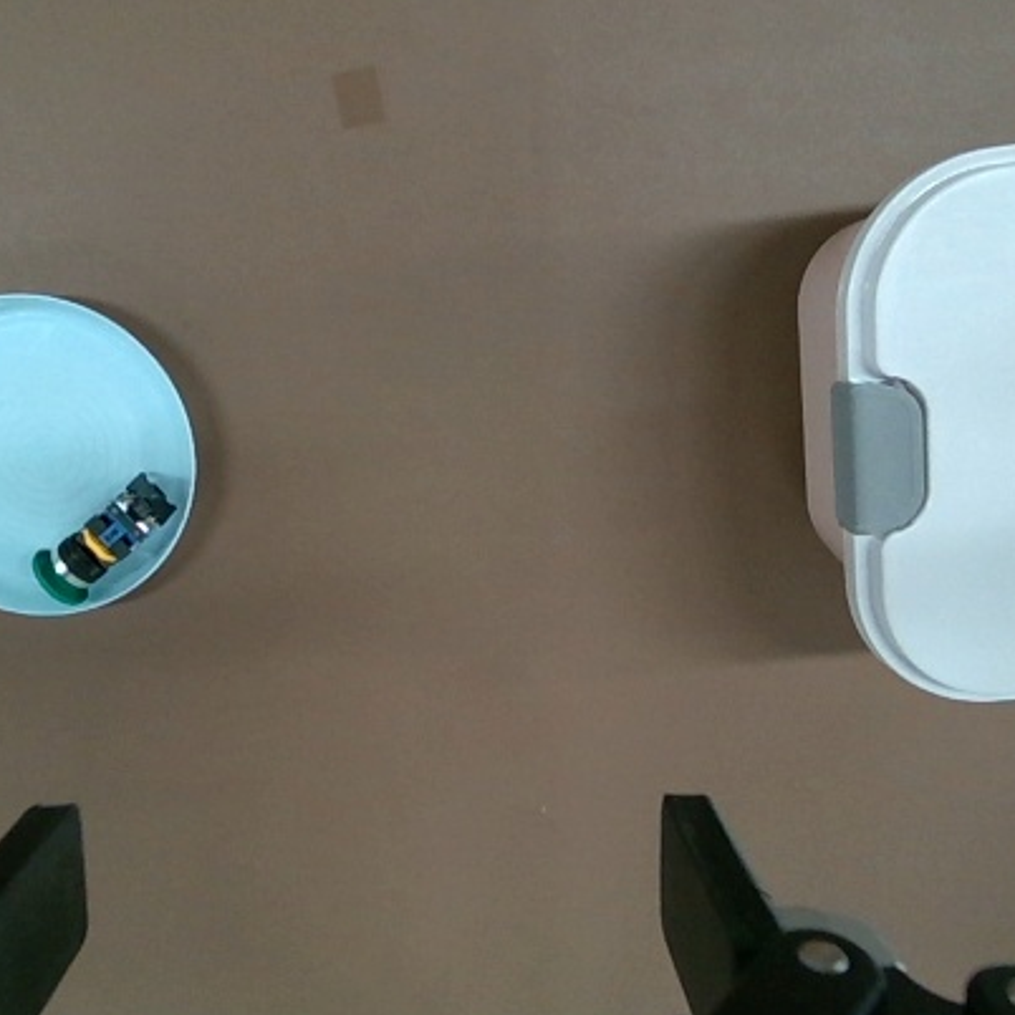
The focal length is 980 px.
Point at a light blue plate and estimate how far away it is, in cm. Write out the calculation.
Pixel: (18, 412)
Edges: (32, 296), (32, 614)
Apparent size = 614 - 296 = 318 px
Physical size ~ 18.4 cm
Distance from the camera = focal length * physical size / apparent size = 980 * 18.4 / 318 = 56.7 cm
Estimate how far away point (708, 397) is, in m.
0.558
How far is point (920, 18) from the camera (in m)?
0.520
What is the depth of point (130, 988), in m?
0.633
